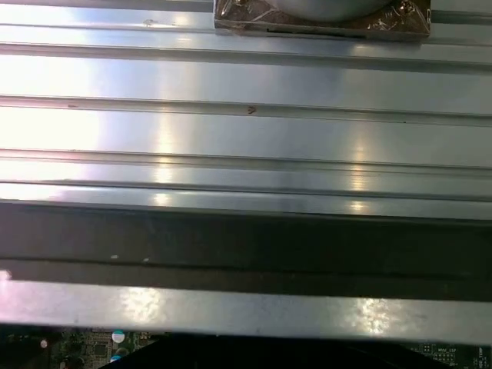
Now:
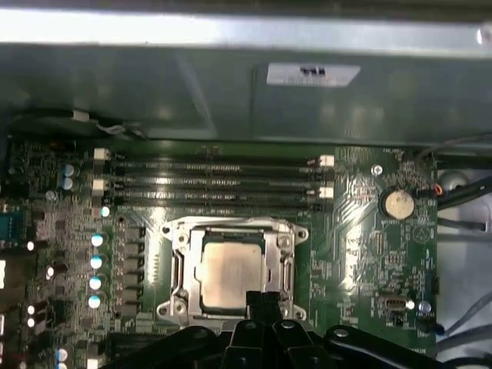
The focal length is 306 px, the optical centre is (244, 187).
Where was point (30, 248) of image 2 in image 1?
[43, 347]
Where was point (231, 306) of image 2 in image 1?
out of view
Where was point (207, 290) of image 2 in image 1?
out of view
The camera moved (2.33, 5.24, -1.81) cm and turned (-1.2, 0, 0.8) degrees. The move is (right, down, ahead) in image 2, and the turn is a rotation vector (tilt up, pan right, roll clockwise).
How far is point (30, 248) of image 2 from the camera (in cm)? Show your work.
Same point in image 1: (43, 347)
Lens distortion: small
With the camera's turn undone = (43, 347) rotated by (1.2, 0, -0.8) degrees = (47, 342)
Shift in y = 342 − 248 = 94 px
Pixels from centre = 342 − 187 = 155 px
Depth = (focal length × move down − pixels from centre × move ahead) ÷ shift = (306 × 5.24 − 155 × (-1.81)) ÷ 94 = (1603.44 − (-280.55)) ÷ 94 = 1883.99 ÷ 94 = 20.0 cm
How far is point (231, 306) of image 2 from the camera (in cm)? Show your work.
Same point in image 1: out of view, so can't triangulate
Depth by eye ≈ 20.2 cm
